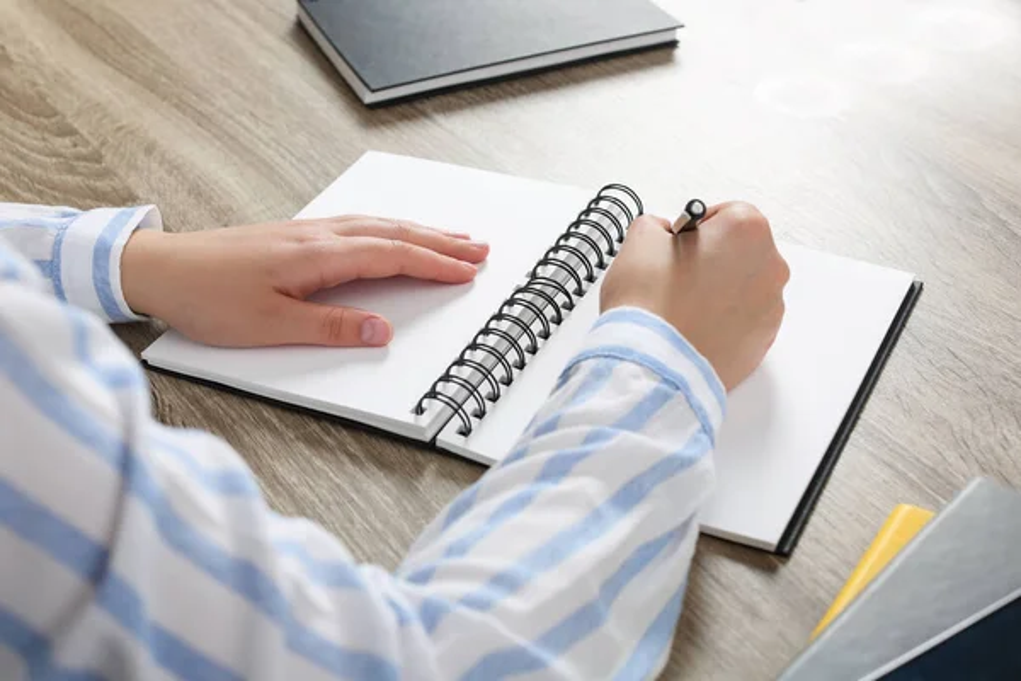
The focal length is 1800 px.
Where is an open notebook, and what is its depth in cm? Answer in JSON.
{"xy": [531, 336], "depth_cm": 87.4}
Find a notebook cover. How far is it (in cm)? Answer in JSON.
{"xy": [848, 428], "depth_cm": 82.7}
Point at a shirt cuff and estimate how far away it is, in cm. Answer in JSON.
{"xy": [659, 360], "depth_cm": 79.2}
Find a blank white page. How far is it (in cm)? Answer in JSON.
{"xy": [756, 407], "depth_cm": 83.1}
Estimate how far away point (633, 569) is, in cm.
73.4
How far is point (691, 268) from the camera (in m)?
0.849
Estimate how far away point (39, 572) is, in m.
0.620
